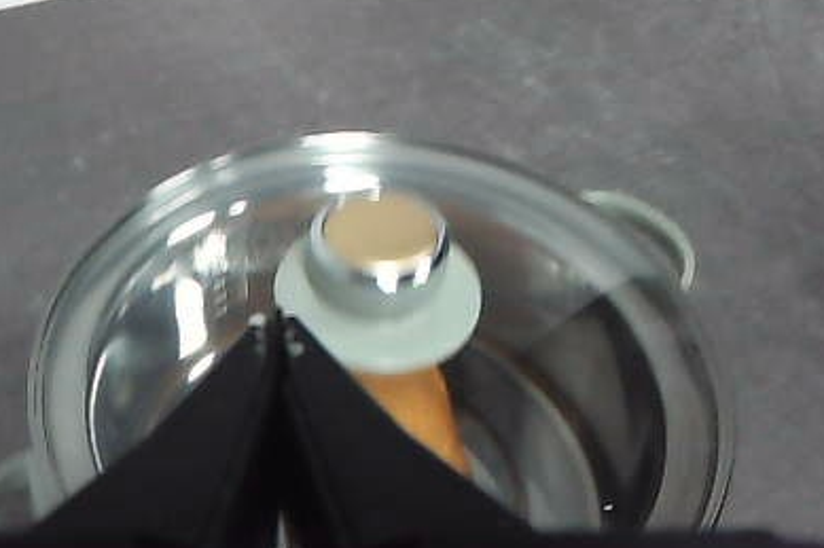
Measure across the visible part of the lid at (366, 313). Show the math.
Actual size ≈ 23.7 cm
Endpoints: (48, 325), (677, 303)
Size in the image = √((677 - 48)² + (325 - 303)²) = 629 px
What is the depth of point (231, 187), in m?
0.416
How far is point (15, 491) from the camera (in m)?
0.333
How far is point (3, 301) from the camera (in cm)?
55.4
